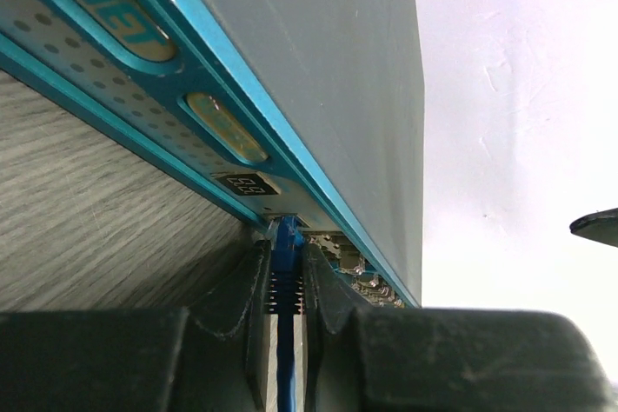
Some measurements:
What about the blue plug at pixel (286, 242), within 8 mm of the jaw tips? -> Nope.
